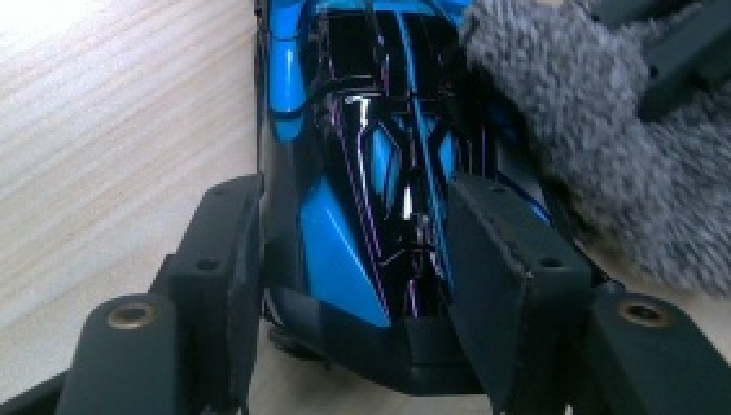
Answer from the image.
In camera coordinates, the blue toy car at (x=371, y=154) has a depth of 10.2 cm.
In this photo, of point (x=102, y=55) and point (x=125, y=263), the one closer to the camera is point (x=125, y=263).
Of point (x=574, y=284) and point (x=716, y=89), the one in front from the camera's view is point (x=574, y=284).
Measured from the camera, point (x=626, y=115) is 12.7 cm away.
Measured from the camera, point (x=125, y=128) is 14.7 cm away.
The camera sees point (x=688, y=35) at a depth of 13.5 cm.
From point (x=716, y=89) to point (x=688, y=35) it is 1.7 cm.
